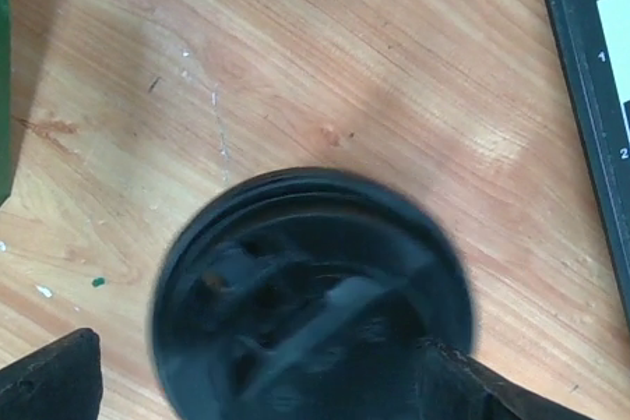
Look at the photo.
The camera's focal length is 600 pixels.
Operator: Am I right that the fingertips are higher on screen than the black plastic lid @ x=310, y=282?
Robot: no
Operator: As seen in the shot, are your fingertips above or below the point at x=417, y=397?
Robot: above
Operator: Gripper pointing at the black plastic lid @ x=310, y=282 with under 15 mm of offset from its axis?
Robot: no
